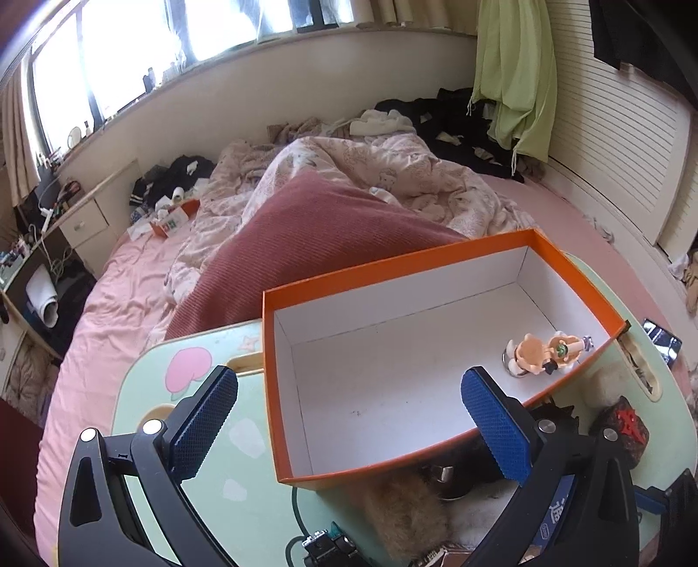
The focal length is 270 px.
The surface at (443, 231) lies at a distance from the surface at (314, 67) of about 111.7 centimeters.
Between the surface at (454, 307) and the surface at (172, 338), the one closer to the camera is the surface at (454, 307).
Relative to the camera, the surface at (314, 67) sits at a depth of 86.6 centimeters.
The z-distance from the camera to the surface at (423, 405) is 16.5 centimeters.
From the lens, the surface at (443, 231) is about 28.9 centimeters away.
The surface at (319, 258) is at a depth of 25.7 centimeters.
